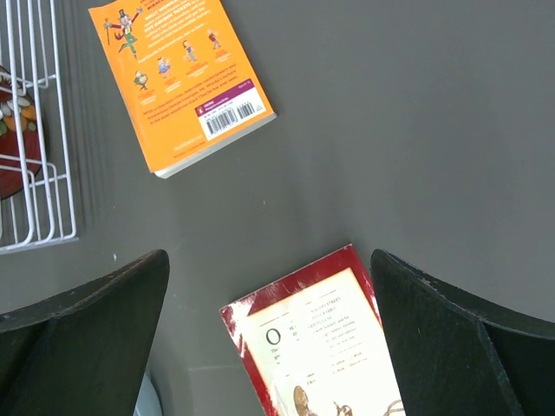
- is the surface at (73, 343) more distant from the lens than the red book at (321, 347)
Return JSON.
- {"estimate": false}
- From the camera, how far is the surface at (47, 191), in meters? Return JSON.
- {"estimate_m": 0.358}
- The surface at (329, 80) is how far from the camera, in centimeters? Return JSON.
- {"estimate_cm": 31.1}
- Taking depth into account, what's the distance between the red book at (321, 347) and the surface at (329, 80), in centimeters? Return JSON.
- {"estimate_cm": 23.5}
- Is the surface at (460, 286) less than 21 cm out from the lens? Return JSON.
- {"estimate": false}
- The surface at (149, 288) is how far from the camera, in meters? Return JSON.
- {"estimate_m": 0.126}
